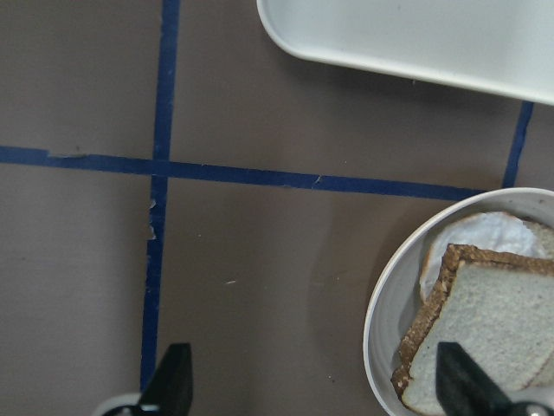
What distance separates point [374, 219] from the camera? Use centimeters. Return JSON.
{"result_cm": 27.8}
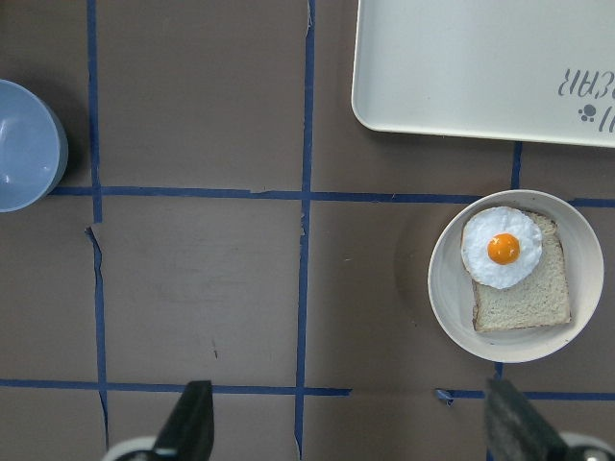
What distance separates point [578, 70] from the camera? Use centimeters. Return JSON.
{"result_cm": 49.8}
